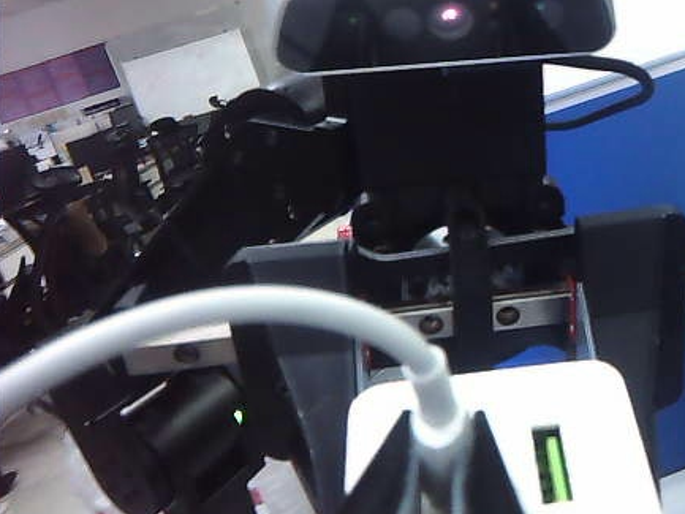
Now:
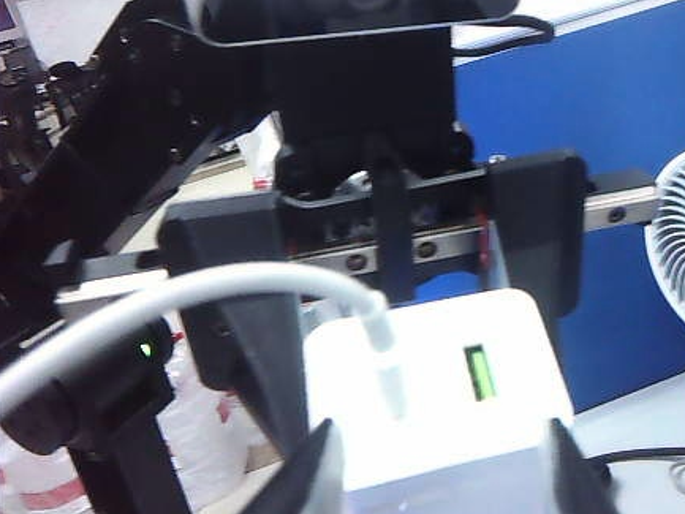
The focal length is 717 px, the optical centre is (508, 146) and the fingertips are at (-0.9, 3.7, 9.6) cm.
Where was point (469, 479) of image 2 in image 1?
out of view
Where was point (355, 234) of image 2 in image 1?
[432, 294]
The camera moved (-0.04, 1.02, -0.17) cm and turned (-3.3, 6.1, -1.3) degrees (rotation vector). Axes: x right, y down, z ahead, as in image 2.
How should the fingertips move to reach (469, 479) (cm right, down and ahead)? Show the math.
In image 1: out of view, so can't triangulate
Depth by eye ≈ 11.3 cm
Right of the camera = (x − centre x) × depth / focal length = (469 − 508) × 11.3 / 717 = -0.6 cm
Down from the camera = (y − centre y) × depth / focal length = (479 − 146) × 11.3 / 717 = 5.2 cm
Offset = (right, down, depth) − fingertips = (-0.6, 5.2, 11.3) − (-0.9, 3.7, 9.6) = (0.3, 1.5, 1.7) cm
Between the fingers? no
